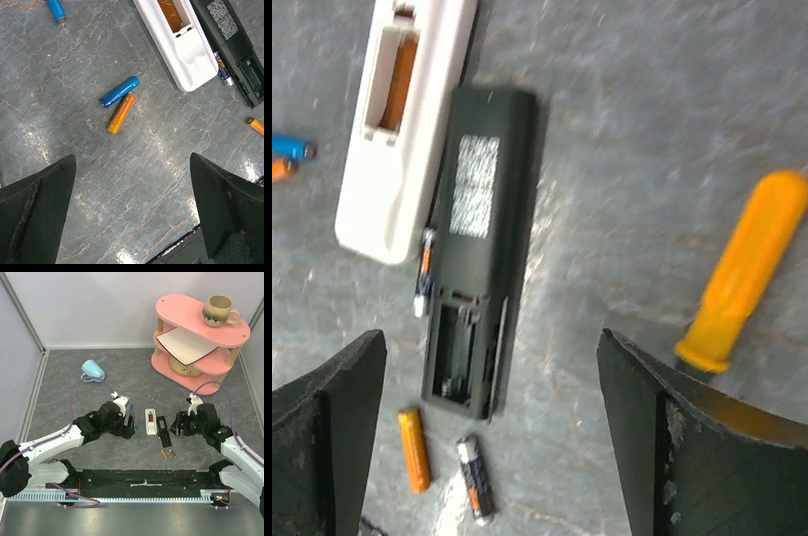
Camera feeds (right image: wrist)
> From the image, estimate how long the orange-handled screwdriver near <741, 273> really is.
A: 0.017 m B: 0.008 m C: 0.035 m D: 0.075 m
D: 0.075 m
